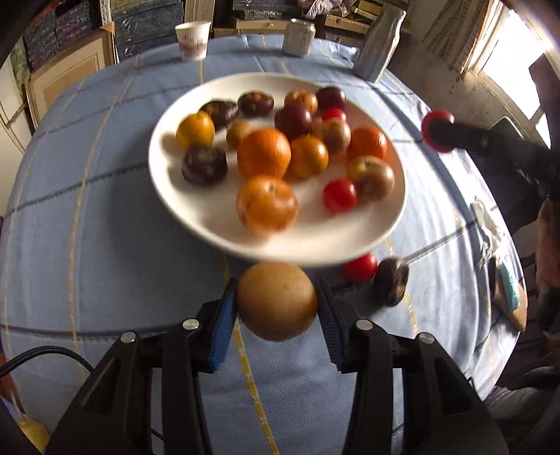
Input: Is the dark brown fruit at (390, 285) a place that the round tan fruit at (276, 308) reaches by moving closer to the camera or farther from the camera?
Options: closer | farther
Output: farther
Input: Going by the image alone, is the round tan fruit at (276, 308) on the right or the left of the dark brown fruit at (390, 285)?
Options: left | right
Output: left
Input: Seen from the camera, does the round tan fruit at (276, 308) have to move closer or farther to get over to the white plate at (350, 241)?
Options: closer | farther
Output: farther
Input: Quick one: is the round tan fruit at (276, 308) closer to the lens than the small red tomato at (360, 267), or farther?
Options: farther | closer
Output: closer
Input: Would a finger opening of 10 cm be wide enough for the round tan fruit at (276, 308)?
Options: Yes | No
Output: Yes
